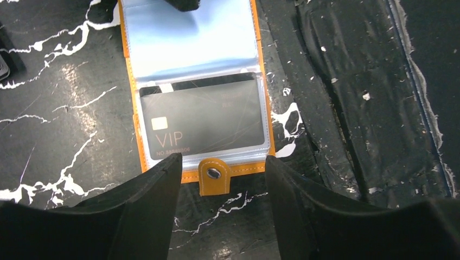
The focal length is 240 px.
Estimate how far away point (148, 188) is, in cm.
8.9
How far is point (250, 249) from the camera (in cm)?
19.0
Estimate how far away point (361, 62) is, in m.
0.190
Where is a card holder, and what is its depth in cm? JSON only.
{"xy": [192, 51], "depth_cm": 17.4}
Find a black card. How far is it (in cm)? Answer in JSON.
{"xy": [203, 117], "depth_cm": 17.4}
